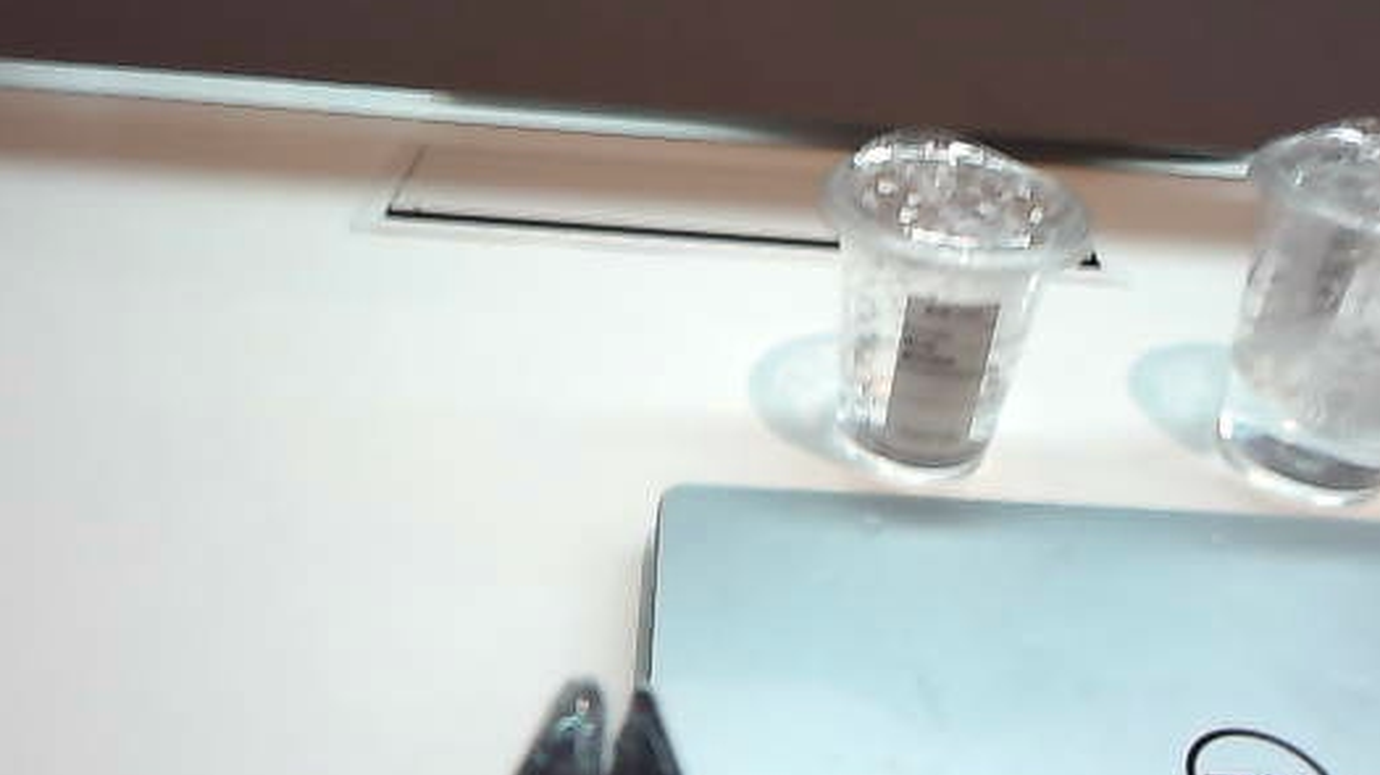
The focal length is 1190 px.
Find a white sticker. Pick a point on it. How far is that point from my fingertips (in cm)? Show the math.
Where the fingertips would meet: at (612, 730), depth ≈ 9.5 cm
White sticker: at (944, 334), depth ≈ 41.2 cm
Ahead = object depth - fingertip depth = 41.2 - 9.5 = 31.7 cm
Right of the fingertips ≈ 8.4 cm
Down from the fingertips ≈ -0.9 cm
Straight-line distance = √(ahead² + right² + down²) = √(31.7² + 8.4² + (-0.9)²) = 32.8 cm
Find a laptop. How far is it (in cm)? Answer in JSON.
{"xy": [1079, 694], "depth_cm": 34.0}
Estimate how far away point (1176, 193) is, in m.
0.729
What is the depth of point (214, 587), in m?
0.378
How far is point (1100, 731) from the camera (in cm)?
32.9
